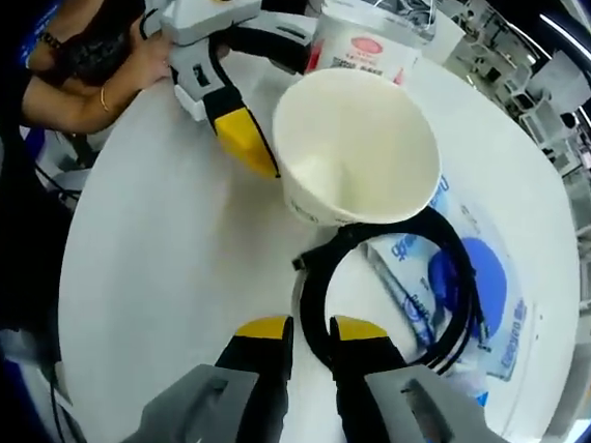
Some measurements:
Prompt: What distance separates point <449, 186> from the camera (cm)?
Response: 15.8cm.

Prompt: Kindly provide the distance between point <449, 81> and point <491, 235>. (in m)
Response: 0.334m.

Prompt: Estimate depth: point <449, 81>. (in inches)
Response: 11.2in.

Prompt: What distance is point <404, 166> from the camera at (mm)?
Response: 92mm.

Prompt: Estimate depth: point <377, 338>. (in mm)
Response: 79mm.

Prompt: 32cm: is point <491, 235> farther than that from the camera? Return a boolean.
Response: False

